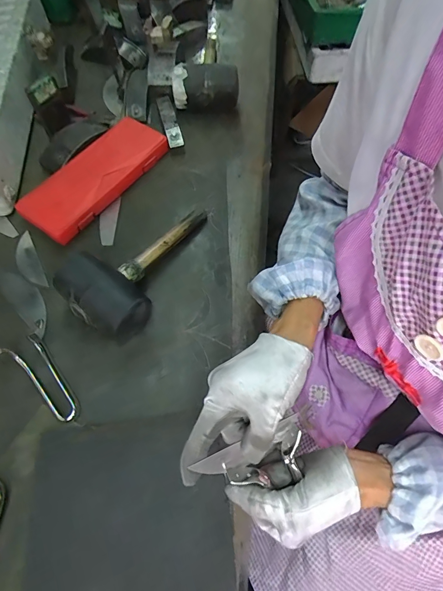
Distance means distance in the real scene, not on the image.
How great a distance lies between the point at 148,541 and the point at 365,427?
0.26m

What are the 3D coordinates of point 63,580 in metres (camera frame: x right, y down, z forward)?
(-0.154, 0.277, 0.333)

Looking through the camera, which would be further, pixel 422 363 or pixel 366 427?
pixel 366 427

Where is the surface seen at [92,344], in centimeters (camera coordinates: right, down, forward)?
(-17.4, 6.6, 46.1)

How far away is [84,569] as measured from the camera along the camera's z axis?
13.25 inches

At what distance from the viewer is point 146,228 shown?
551 millimetres

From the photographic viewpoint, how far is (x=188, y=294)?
1.580 feet

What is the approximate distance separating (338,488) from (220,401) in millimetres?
123

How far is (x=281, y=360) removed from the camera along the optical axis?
0.908 ft

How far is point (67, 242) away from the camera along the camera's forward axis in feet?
1.71

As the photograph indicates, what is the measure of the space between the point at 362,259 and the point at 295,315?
0.07m

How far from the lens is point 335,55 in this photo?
105.1cm

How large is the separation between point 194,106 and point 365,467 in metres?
0.62

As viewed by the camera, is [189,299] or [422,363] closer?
[422,363]

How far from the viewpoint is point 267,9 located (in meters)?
0.88

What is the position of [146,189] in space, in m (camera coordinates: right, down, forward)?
(-0.124, -0.177, 0.570)

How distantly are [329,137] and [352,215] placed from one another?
0.10 m

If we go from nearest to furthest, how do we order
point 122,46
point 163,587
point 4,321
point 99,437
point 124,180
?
point 163,587 → point 99,437 → point 4,321 → point 124,180 → point 122,46

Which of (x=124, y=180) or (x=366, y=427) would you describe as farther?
(x=124, y=180)

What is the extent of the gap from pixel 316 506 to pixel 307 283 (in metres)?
0.19

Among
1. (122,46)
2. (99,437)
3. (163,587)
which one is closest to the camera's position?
(163,587)

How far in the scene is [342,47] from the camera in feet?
3.46

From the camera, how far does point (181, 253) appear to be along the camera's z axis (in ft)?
1.70
